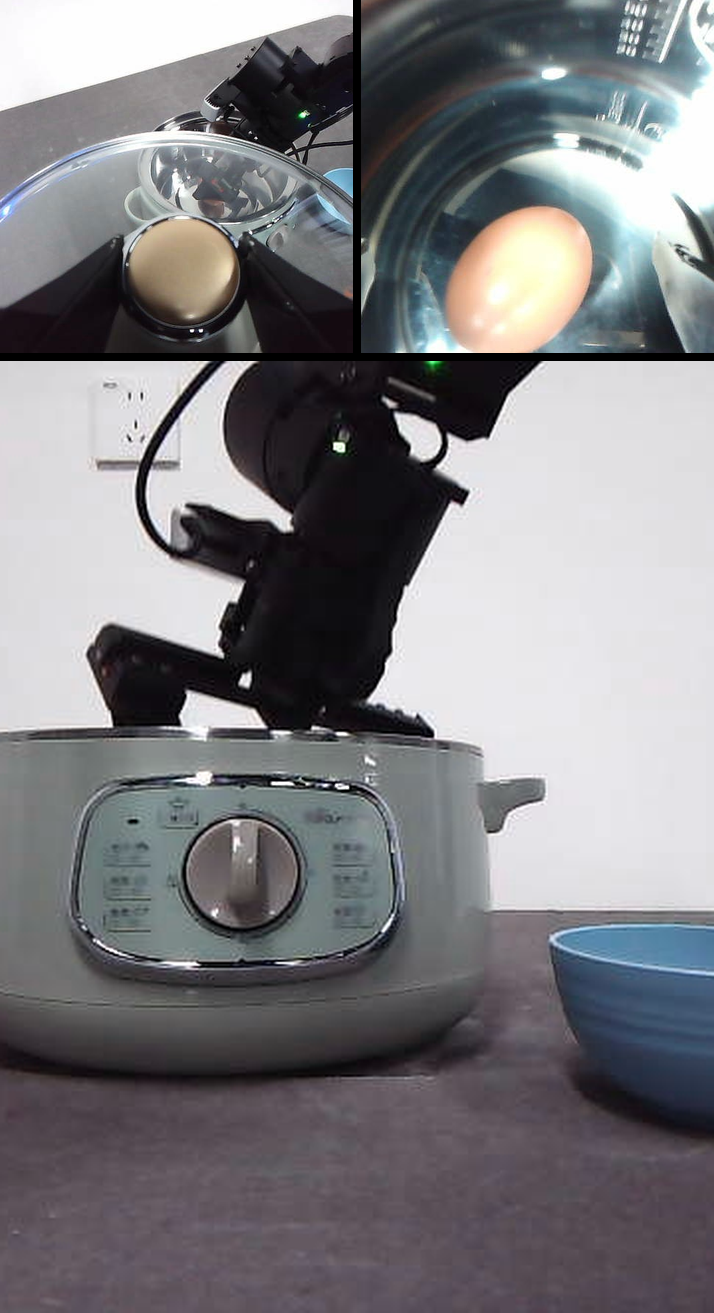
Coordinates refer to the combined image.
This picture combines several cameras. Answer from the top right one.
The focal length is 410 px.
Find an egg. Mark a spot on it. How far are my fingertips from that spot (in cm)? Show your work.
Where the fingertips would meet: at (516, 251), depth ≈ 13.4 cm
Egg: at (519, 283), depth ≈ 12.6 cm
Ahead = object depth − fingertip depth = 12.6 − 13.4 = -0.8 cm
Right of the fingertips ≈ 0.1 cm
Down from the fingertips ≈ 0.8 cm
Total distance = √(ahead² + right² + down²) = √((-0.8)² + 0.1² + 0.8²) = 1.1 cm
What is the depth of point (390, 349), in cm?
16.9
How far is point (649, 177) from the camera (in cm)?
18.7
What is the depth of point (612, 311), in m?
0.176
